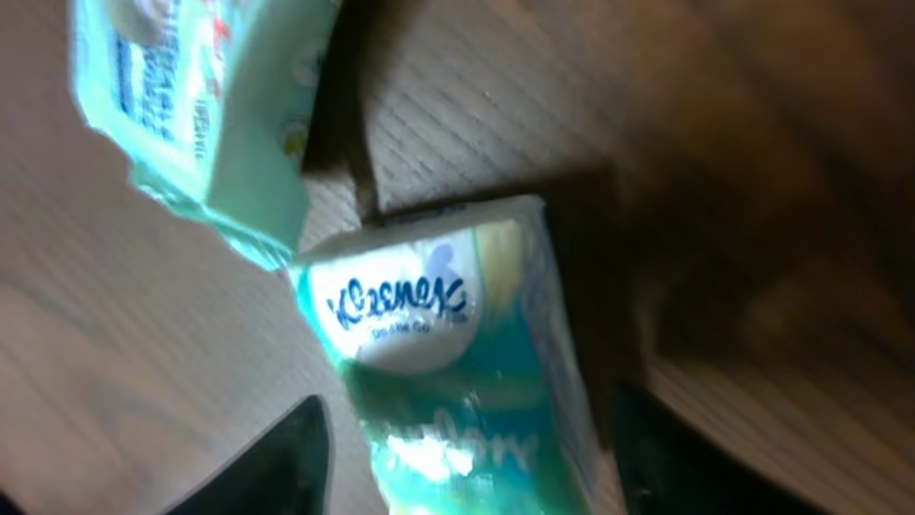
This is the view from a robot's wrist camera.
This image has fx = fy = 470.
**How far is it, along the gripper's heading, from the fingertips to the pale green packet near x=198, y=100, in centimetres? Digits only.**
1.9

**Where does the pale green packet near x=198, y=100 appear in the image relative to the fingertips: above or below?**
above

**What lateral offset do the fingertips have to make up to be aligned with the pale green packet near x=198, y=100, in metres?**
left: 0.048

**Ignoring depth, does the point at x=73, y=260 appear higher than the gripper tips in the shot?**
yes

